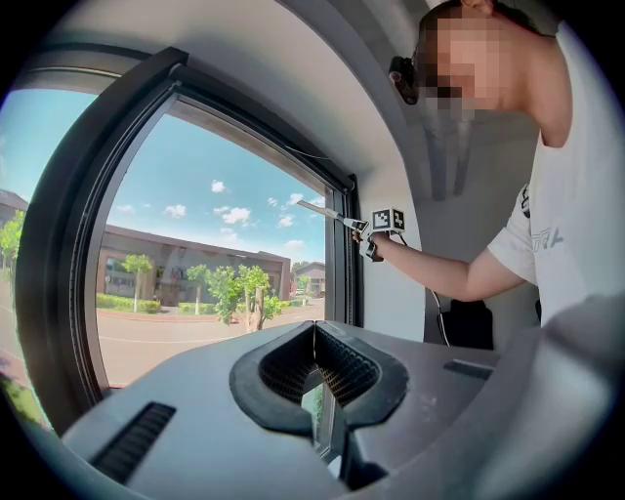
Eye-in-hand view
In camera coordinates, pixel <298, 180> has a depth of fifty-eight centimetres.
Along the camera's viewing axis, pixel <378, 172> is sixty-eight centimetres out.
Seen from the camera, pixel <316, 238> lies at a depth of sixty-five centimetres.
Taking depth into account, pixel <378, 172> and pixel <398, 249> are fifty centimetres apart.
